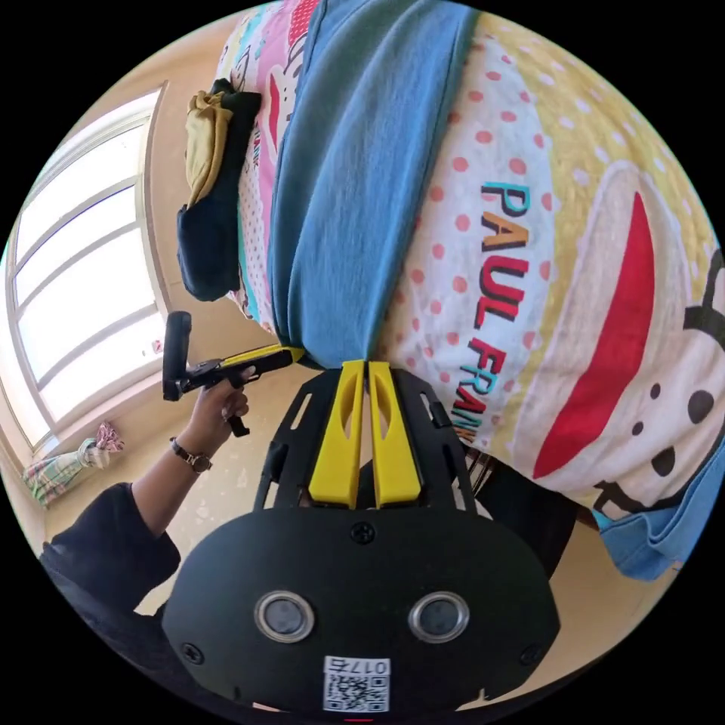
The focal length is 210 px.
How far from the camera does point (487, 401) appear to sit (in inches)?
4.72

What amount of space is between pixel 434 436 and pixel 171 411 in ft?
5.776

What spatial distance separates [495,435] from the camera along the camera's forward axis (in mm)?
128

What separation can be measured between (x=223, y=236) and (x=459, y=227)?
488 millimetres

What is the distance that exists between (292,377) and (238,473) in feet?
2.804

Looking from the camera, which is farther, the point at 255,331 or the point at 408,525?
the point at 255,331

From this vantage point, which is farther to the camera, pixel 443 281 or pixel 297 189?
pixel 297 189

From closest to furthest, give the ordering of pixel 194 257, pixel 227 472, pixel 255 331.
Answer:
pixel 194 257, pixel 227 472, pixel 255 331

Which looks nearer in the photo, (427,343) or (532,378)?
(532,378)

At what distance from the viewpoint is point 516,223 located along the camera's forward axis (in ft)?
0.213

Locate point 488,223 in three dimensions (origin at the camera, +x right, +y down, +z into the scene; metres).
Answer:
(0.060, -0.068, 0.074)

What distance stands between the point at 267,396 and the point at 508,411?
60.91 inches

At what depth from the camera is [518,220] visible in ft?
0.207

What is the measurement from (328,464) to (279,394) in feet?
4.993

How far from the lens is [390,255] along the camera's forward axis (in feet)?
0.376

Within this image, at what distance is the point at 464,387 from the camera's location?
12.8 centimetres

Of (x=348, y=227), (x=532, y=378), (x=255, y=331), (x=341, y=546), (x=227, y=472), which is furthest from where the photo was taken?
(x=255, y=331)

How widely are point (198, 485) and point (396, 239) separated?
132.3 centimetres

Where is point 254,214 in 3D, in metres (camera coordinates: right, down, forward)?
(-0.175, -0.257, 0.272)

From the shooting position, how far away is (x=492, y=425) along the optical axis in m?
0.127

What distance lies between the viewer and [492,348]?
101 millimetres

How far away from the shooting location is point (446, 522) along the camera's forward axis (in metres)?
0.045

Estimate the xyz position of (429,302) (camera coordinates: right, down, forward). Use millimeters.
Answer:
(41, -40, 118)
